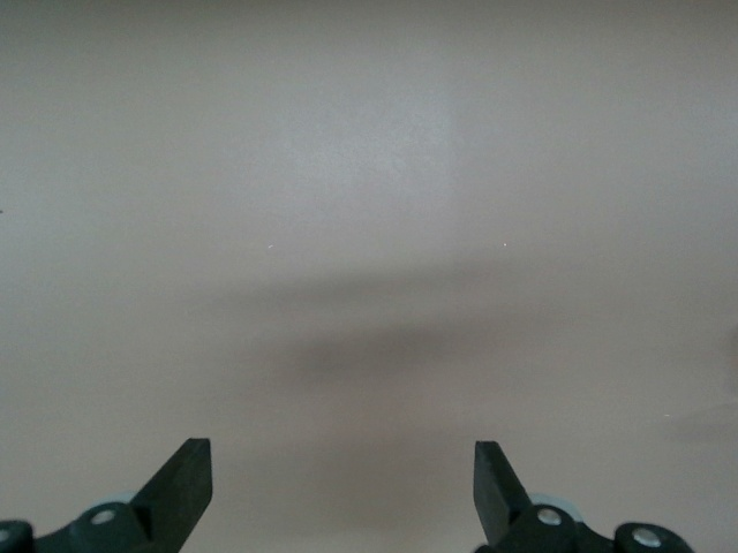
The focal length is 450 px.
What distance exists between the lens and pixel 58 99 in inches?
19.65

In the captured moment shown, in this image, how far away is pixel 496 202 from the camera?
52.1 cm

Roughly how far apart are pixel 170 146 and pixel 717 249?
656 mm

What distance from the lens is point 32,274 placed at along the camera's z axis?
1.735 ft

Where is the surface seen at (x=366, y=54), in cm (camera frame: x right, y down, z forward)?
(-0.7, -25.3, 49.6)

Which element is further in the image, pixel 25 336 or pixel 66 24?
pixel 25 336

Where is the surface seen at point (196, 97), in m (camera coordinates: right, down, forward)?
(-0.198, -0.208, 0.500)

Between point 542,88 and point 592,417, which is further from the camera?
point 592,417

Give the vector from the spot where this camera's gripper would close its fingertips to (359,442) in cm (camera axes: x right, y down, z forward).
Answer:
(-0.7, 14.2, 40.0)

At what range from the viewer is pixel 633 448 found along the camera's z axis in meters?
0.568

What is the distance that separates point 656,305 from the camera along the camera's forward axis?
0.541 m

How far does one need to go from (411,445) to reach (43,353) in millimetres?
469

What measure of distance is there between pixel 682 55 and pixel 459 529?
0.632m

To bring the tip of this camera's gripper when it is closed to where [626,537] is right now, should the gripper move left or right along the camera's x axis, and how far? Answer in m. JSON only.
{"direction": "right", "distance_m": 0.065}

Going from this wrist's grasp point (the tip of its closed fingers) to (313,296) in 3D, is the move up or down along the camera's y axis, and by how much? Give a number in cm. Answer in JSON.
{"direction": "up", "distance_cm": 4.4}

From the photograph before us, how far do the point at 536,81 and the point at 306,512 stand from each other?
1.961 ft

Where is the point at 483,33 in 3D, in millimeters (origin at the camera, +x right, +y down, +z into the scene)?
(124, -275, 493)

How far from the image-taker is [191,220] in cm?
52.1

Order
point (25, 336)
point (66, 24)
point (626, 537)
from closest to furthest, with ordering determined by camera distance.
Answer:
point (626, 537) < point (66, 24) < point (25, 336)

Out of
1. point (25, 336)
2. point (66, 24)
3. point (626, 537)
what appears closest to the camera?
point (626, 537)

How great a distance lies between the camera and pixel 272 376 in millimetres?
550

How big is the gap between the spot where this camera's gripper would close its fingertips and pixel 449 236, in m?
0.393

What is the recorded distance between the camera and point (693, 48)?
1.634ft

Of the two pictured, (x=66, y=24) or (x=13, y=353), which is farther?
(x=13, y=353)

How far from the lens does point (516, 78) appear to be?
500 mm

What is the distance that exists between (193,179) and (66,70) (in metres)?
0.180

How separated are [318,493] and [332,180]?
1.300 ft
